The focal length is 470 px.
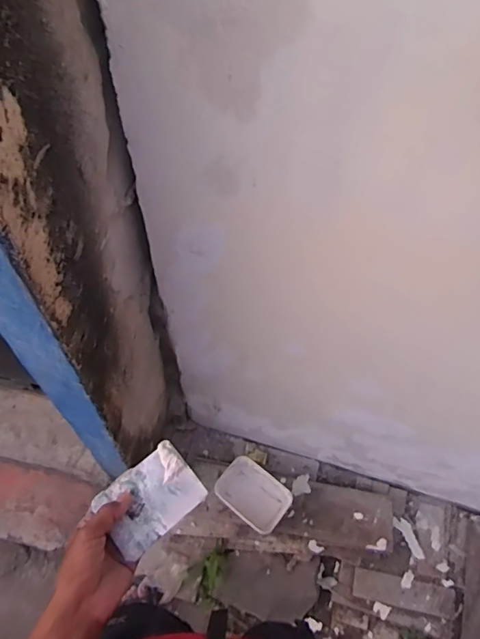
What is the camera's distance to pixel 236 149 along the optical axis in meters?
0.585

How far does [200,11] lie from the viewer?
46.3 cm

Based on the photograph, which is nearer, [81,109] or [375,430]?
[81,109]

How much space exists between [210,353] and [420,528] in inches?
34.59

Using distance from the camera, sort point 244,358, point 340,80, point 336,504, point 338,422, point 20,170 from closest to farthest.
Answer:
point 20,170 → point 340,80 → point 244,358 → point 338,422 → point 336,504

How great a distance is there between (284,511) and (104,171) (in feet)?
3.486

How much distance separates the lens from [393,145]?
22.00 inches

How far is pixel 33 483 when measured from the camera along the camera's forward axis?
4.745ft

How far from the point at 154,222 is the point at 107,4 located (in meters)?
0.316

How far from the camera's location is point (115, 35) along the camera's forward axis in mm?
504

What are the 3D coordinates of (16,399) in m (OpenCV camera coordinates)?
(-0.710, 0.253, 1.504)

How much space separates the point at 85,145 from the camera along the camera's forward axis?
0.564 metres

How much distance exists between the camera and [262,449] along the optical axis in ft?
4.858

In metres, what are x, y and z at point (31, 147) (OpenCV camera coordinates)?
(-0.203, -0.167, 0.461)

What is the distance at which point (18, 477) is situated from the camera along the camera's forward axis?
145.9cm

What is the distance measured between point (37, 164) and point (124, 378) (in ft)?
1.723

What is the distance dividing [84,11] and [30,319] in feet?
1.131

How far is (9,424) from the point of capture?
1.480m

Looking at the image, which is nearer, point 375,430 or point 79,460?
point 375,430

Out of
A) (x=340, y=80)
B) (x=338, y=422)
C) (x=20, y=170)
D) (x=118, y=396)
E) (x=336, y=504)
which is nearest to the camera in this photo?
(x=20, y=170)

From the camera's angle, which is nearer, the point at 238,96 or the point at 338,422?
the point at 238,96

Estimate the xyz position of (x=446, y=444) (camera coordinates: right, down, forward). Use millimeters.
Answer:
(500, 303, 1144)

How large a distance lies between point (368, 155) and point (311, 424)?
855 millimetres
